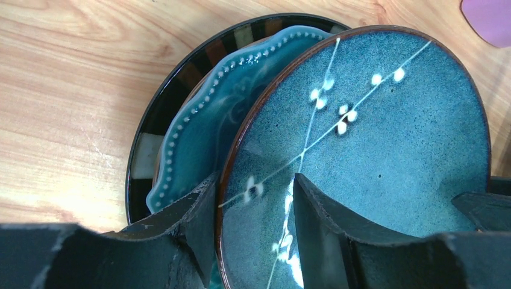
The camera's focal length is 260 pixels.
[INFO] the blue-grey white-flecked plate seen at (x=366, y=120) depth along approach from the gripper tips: 0.031m
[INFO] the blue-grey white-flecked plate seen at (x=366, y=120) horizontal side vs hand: right
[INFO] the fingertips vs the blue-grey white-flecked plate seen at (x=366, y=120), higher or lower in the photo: lower
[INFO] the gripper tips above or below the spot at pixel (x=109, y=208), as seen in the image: above
